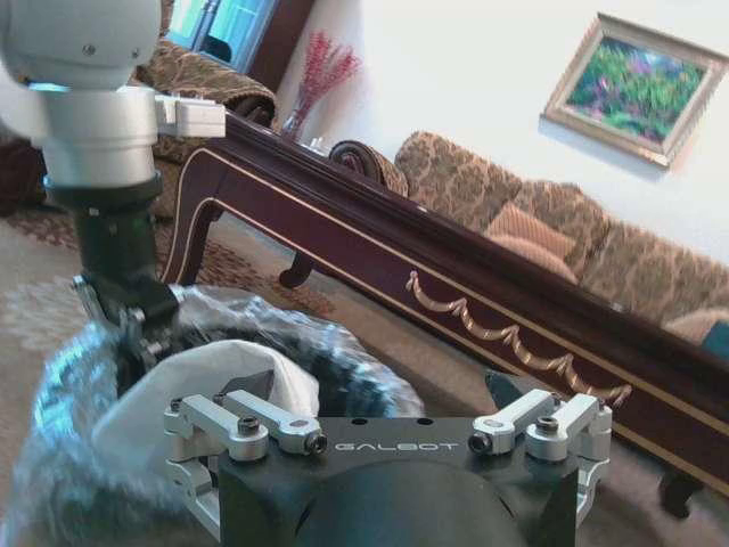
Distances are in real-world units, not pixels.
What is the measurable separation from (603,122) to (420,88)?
1164 millimetres

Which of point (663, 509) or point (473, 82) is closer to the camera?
point (663, 509)

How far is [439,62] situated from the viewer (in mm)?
2974

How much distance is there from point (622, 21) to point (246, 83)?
2.301 meters

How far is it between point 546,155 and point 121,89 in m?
2.928

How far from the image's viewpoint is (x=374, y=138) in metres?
3.126

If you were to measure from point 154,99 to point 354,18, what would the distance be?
10.899 feet

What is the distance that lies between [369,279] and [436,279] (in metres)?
0.142

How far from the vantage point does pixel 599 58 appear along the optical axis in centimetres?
267.2

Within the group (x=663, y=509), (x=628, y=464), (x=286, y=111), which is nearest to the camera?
(x=663, y=509)

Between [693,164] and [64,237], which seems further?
[693,164]

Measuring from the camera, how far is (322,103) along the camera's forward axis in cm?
323.0

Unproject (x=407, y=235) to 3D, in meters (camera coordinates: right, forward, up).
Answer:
(0.099, 0.908, 0.084)

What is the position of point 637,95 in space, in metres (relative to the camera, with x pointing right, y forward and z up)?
(1.655, 2.624, 1.080)

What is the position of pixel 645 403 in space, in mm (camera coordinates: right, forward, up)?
(516, 796, -229)

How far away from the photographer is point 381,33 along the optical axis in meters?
3.087

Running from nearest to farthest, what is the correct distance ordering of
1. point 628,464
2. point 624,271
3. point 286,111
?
point 628,464 → point 624,271 → point 286,111

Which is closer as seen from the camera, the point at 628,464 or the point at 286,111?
the point at 628,464

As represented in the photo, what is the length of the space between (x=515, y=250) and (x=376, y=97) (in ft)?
5.520

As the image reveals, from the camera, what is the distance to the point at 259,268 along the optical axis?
1851 millimetres

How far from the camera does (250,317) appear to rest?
0.407 meters

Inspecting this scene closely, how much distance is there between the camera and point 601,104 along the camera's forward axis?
2.686 meters

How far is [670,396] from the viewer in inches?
30.75
